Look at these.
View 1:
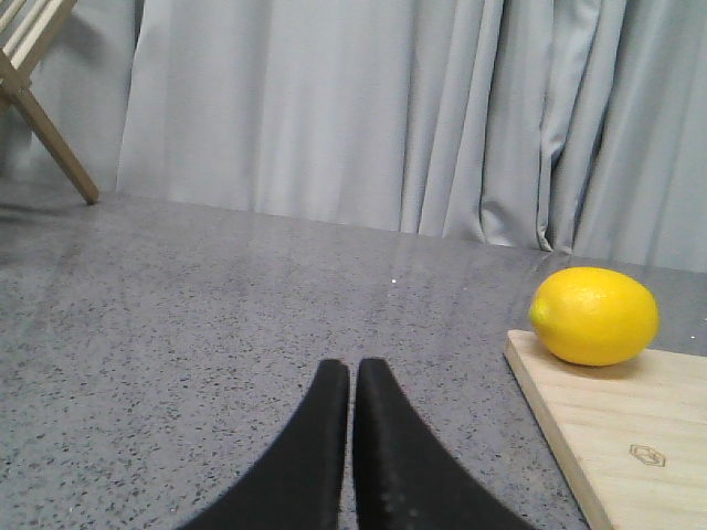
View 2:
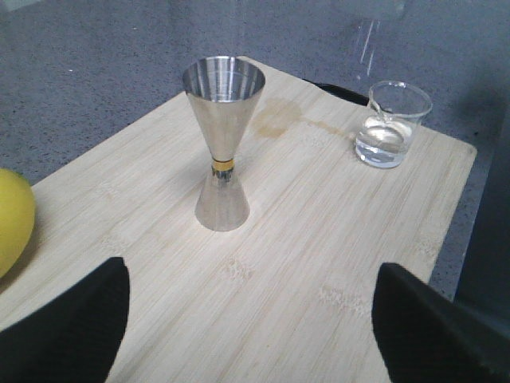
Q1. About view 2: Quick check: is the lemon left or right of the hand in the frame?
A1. left

